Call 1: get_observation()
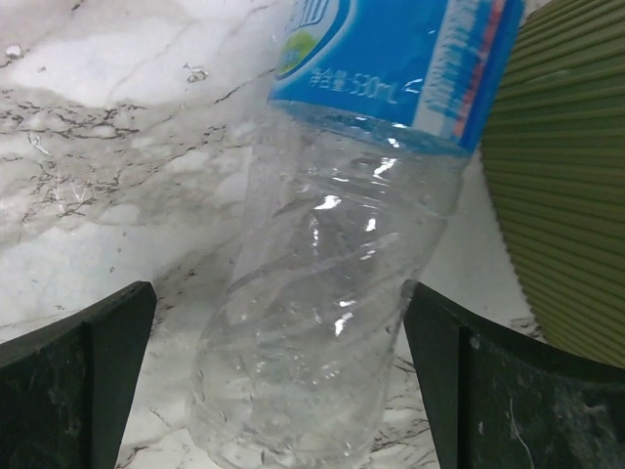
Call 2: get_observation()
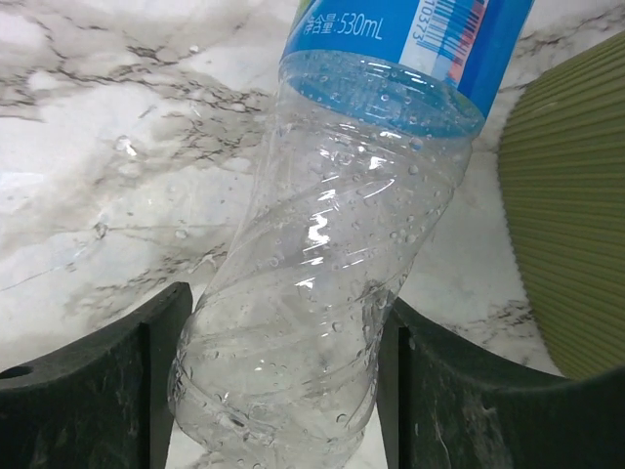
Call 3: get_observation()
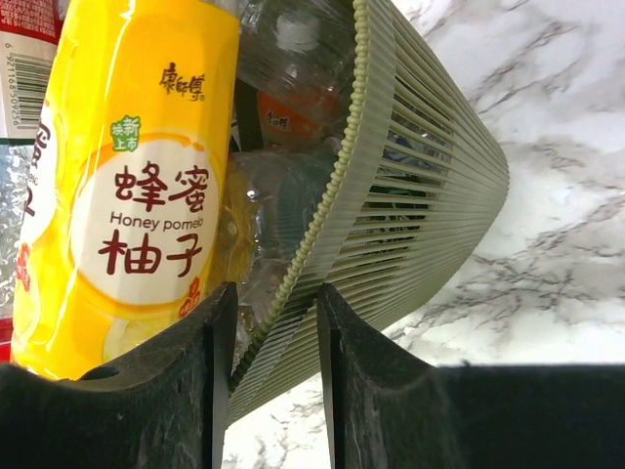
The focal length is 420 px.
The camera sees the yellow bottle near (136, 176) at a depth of 12.1 cm.
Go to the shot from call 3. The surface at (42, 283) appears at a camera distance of 12.8 cm.
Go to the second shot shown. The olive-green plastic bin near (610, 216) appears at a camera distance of 15.8 cm.
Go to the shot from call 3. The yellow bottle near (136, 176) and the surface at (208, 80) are 3.7 cm apart.
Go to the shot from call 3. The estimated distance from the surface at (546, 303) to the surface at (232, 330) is 30.3 cm.
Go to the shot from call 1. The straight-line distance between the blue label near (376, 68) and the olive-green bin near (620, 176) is 7.1 cm.
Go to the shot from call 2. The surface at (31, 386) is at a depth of 5.9 cm.
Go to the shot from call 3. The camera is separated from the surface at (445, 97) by 18.4 cm.
